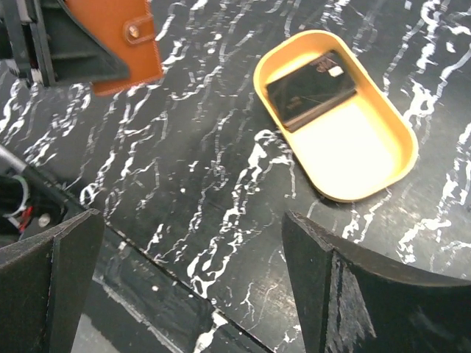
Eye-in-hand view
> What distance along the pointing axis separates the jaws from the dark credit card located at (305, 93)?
21.8 cm
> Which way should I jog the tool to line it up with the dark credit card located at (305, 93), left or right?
right
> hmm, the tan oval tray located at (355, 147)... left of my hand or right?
right
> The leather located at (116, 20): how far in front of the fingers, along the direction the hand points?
21.7 cm
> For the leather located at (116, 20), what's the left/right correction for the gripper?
7.2 cm left
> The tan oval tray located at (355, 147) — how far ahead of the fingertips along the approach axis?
16.5 cm
